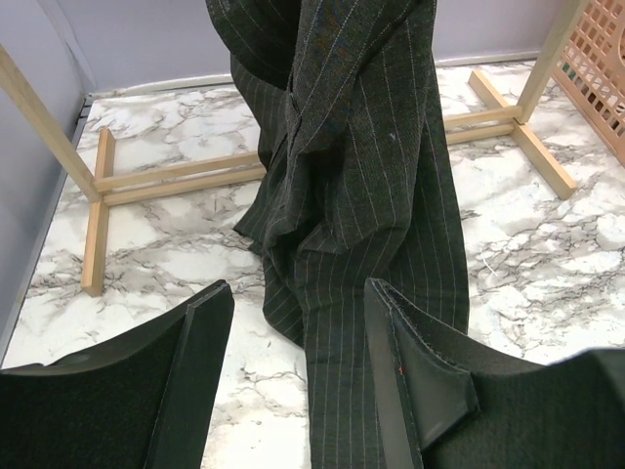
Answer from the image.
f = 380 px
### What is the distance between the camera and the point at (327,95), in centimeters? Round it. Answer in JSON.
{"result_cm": 16}

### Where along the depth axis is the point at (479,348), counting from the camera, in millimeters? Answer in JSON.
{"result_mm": 81}

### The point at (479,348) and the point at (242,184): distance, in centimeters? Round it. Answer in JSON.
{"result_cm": 47}

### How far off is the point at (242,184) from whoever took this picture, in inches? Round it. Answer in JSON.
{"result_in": 21}

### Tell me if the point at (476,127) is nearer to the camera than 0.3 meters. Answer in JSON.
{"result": false}

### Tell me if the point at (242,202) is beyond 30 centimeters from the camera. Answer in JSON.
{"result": true}

